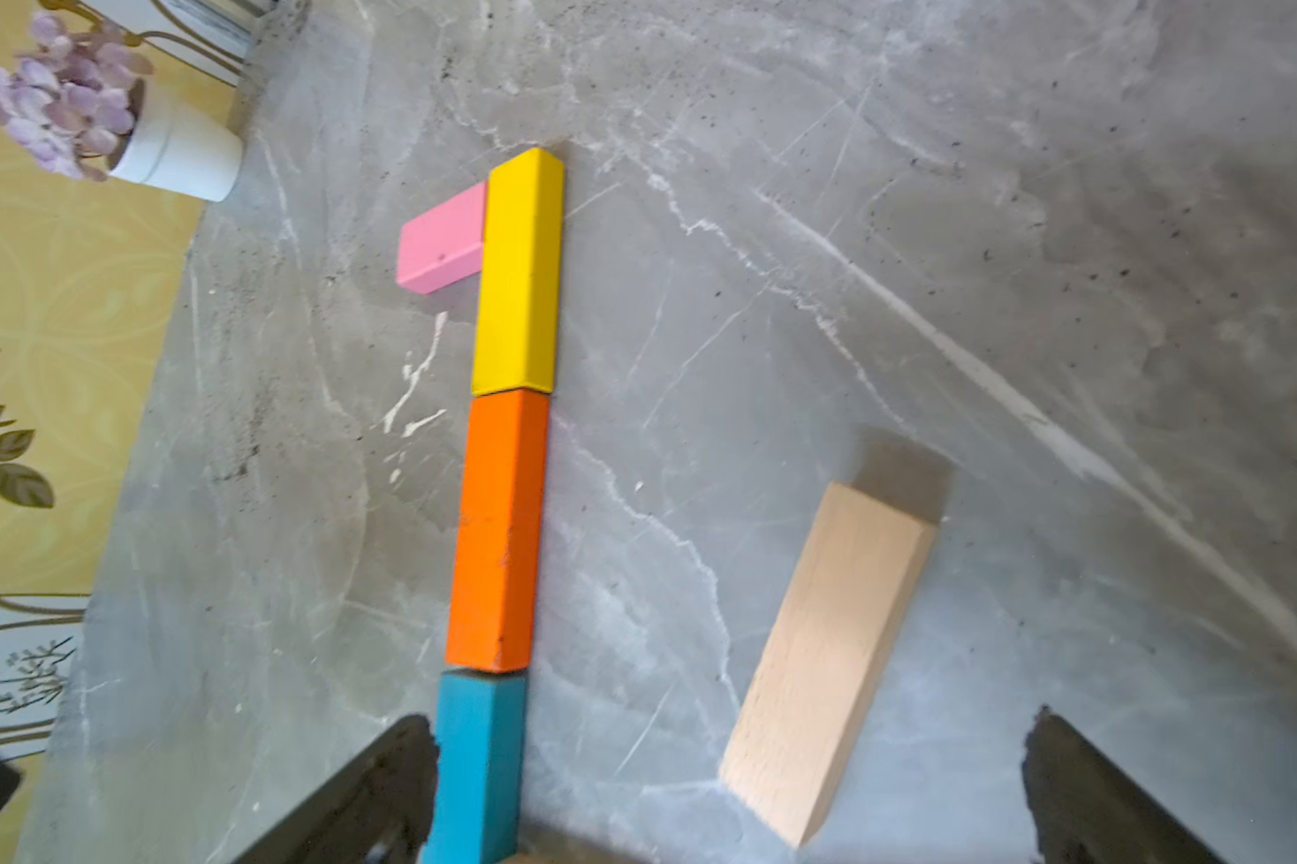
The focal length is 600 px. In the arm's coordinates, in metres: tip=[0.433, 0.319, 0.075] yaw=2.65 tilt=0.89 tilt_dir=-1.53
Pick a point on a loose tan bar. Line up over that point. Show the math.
Loose tan bar: at (826, 668)
Where the gripper would land: (838, 700)
Gap right in the picture ~ -0.002 m
Gap up in the picture ~ 0.007 m
Picture right, in the arm's axes = (cos(yaw), sin(yaw)) = (cos(2.65), sin(2.65)) = (-0.882, 0.472)
Picture up, in the arm's axes = (-sin(yaw), cos(yaw)) = (-0.472, -0.882)
Move = gap right * picture right + gap up * picture up = -0.002 * (-0.882, 0.472) + 0.007 * (-0.472, -0.882) = (-0.002, -0.007) m
New position = tip + move = (0.433, 0.319) + (-0.002, -0.007) = (0.431, 0.312) m
Length of the move = sqrt((-0.002)**2 + (-0.007)**2) = 0.007 m
Lined up before the move (within 0.02 m)? 0.007 < 0.02, so yes
